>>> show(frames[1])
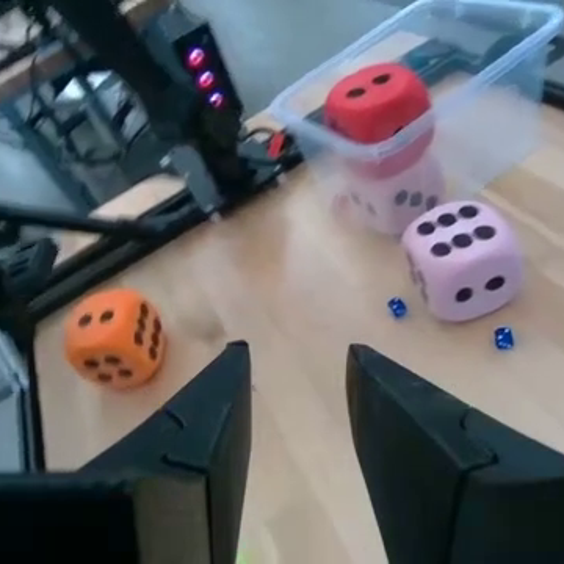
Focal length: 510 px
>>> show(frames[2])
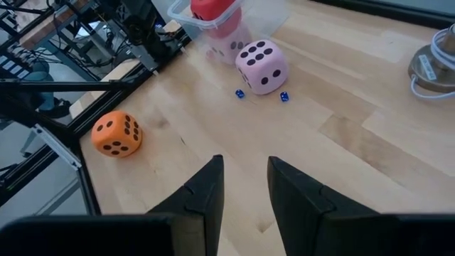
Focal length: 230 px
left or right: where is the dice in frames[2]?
left
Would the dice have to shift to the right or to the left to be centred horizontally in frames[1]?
right
